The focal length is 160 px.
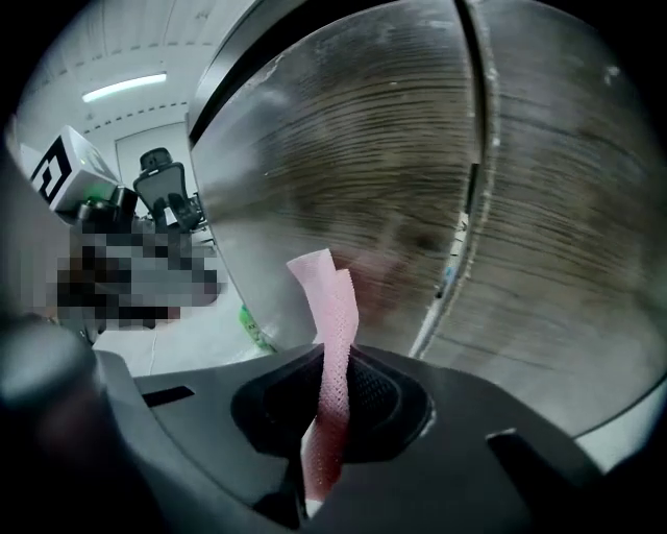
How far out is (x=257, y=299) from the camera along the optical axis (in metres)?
0.268

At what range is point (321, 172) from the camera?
0.295ft

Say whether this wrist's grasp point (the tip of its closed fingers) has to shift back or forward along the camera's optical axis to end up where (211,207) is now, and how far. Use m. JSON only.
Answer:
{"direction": "forward", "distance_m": 0.104}

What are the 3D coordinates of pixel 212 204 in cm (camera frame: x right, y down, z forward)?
(-19.2, -9.8, 20.4)

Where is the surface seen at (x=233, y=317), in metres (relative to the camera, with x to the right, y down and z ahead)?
(-0.533, 0.268, 0.741)

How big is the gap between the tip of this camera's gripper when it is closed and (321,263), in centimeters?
6.2

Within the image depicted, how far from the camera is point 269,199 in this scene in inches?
5.14

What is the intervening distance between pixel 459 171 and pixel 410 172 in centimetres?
2.2

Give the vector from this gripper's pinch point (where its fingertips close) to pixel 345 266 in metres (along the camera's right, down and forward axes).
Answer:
(0.016, -0.054, 0.021)

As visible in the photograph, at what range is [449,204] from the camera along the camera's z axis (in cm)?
6.1

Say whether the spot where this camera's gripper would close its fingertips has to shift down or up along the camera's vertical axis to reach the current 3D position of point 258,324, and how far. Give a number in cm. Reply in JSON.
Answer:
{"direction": "down", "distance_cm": 9.2}

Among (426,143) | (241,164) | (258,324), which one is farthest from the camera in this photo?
(258,324)

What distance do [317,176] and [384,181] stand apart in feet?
0.143

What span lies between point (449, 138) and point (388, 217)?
49 millimetres

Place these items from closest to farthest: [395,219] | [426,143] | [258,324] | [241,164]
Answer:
[426,143] → [395,219] → [241,164] → [258,324]

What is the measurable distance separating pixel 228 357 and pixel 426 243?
2.652ft

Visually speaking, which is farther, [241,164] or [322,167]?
[241,164]

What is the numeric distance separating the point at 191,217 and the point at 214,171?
5.384ft

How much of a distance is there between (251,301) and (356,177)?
1.001 ft

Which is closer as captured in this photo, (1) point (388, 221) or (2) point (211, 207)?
(1) point (388, 221)

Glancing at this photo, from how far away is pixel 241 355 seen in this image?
566 millimetres

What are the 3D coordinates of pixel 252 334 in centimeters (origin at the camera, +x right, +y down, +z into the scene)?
(-31.0, 25.6, 53.9)

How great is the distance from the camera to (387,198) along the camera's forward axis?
77 millimetres

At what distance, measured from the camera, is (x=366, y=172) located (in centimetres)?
7.5

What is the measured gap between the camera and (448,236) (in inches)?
2.69

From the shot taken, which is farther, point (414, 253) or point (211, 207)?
point (211, 207)

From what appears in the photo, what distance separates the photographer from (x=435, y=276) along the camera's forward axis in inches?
3.24
